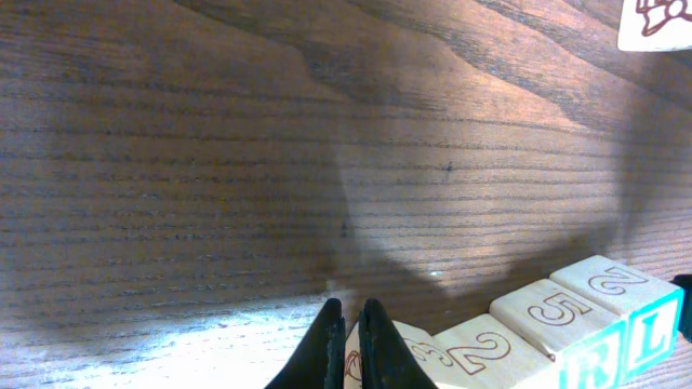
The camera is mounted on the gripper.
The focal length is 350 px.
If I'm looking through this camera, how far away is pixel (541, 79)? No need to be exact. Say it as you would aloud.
Twelve centimetres
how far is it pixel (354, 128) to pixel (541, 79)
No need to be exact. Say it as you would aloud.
Seven centimetres
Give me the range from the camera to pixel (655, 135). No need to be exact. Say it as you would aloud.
Fifteen centimetres
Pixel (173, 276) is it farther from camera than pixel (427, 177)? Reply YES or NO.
NO
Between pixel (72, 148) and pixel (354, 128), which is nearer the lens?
Pixel (72, 148)
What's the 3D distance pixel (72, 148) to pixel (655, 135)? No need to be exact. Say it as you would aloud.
Twenty centimetres
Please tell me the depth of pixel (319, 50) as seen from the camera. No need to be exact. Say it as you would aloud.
Nine centimetres
